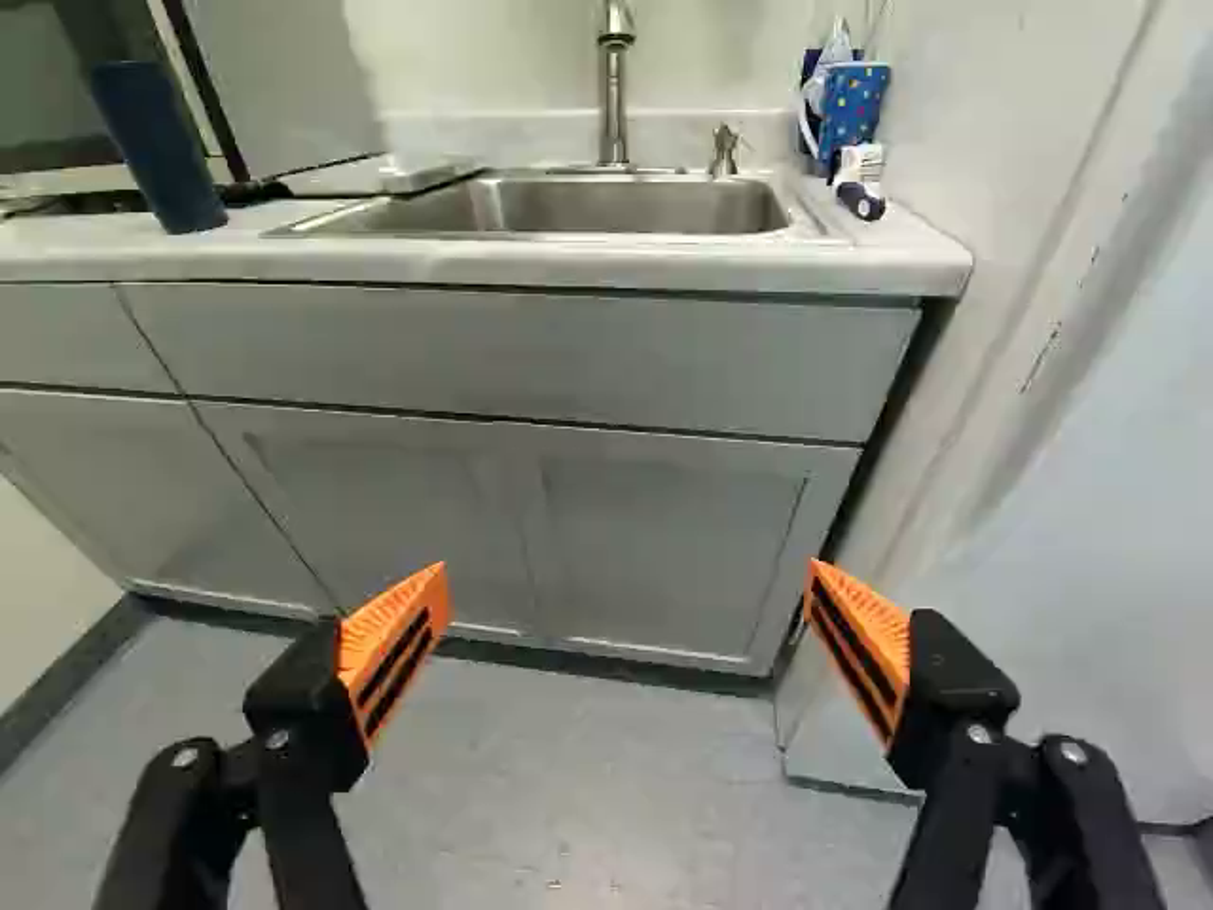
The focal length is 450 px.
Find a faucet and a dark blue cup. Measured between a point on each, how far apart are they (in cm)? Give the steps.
Faucet: at (616, 86), depth ≈ 73.1 cm
Dark blue cup: at (158, 150), depth ≈ 48.1 cm
Offset in the image plane ≈ 57.7 cm
Depth offset = 73.1 - 48.1 = 25.0 cm
Distance = √(offset in the image plane² + depth offset²) = √(57.7² + 25.0²) = 62.9 cm
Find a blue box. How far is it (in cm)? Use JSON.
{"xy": [853, 112], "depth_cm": 66.0}
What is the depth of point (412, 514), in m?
0.740
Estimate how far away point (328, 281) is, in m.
0.502
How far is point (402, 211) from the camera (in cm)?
65.7
